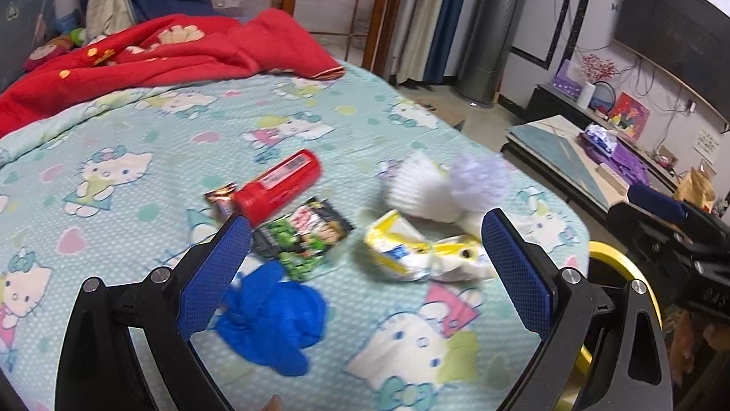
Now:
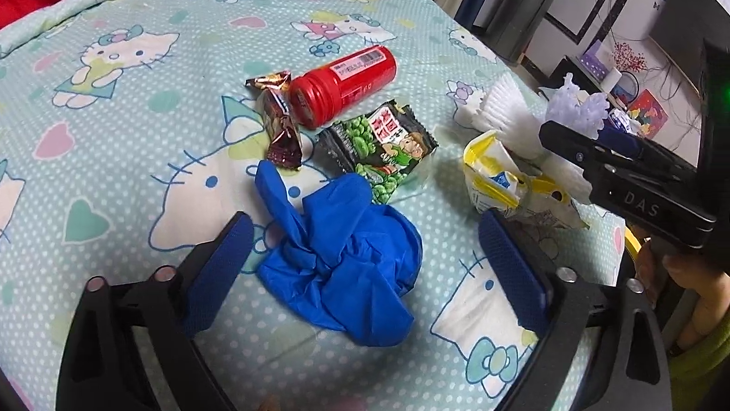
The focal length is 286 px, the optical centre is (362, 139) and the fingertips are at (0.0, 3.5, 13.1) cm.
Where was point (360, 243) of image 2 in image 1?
[270, 308]
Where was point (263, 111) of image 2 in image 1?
[217, 217]
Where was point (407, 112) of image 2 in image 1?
[324, 205]
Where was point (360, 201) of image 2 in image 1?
[270, 280]
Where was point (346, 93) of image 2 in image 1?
[274, 198]
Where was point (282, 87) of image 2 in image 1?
[230, 197]
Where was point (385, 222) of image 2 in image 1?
[290, 294]
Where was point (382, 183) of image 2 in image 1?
[302, 264]
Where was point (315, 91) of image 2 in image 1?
[248, 202]
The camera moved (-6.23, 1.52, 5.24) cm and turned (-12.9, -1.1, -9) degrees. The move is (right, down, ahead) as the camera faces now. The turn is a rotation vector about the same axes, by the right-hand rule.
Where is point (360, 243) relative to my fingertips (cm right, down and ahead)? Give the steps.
Match in image 1: (270, 308)
Lens distortion: too large to triangulate
Depth by eye ~ 10.3 cm
Right of the camera ~ -0.1 cm
Down from the camera ~ 3.9 cm
From the fingertips = (right, down, depth) - fingertips = (-0.1, 3.9, 10.3) - (0.0, 3.5, 13.1) = (-0.1, 0.4, -2.8) cm
Between the fingers? maybe
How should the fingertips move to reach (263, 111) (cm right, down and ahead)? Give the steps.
Match in image 1: (217, 217)
Lens distortion: too large to triangulate
Depth by eye ~ 16.7 cm
Right of the camera ~ -6.1 cm
Down from the camera ~ -1.7 cm
From the fingertips = (right, down, depth) - fingertips = (-6.1, -1.7, 16.7) - (0.0, 3.5, 13.1) = (-6.1, -5.2, 3.6) cm
Between the fingers? no
